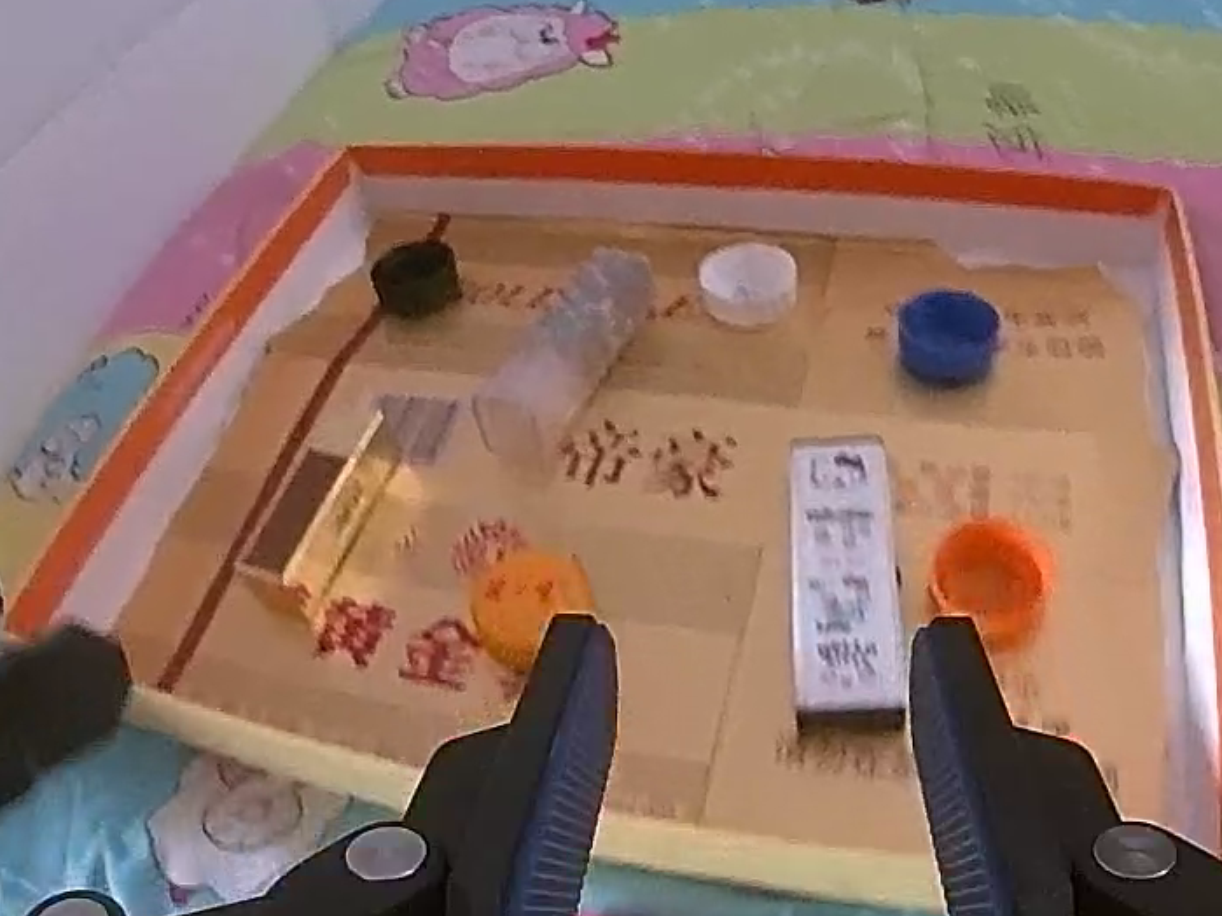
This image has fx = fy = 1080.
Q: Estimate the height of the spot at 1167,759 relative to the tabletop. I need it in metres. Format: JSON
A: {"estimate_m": 0.000}
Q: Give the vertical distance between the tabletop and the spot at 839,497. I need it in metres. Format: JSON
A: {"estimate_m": 0.015}
